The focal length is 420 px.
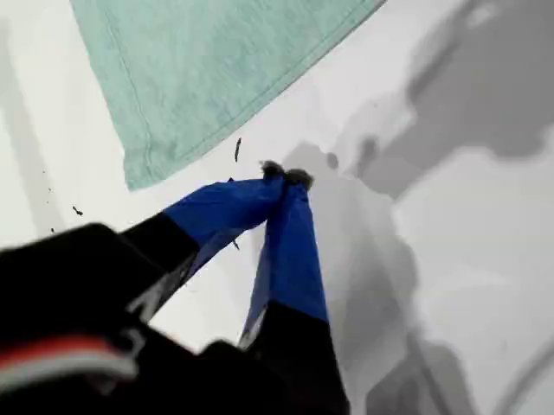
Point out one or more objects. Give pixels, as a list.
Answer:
- t-shirt (216,69)

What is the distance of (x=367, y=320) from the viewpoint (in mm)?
175

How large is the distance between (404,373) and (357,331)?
0.077 ft

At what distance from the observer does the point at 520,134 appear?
0.135 m

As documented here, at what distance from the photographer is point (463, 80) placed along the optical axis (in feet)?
0.470

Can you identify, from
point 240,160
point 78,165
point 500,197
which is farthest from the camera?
point 78,165

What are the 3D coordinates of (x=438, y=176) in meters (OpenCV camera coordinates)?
(0.058, -0.011, 0.152)

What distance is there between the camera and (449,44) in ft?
0.474

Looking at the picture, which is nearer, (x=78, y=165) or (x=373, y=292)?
(x=373, y=292)

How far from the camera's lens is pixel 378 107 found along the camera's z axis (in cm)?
16.2

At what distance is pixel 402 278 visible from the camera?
16.4cm

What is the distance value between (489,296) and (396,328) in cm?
3.7

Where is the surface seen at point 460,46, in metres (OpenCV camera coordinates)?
(0.062, -0.054, 0.143)

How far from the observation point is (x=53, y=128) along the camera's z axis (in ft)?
0.963

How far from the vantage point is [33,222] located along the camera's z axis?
319 mm

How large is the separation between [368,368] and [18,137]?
0.296m

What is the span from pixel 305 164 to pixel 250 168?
0.095 ft

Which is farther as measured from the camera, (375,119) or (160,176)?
(160,176)
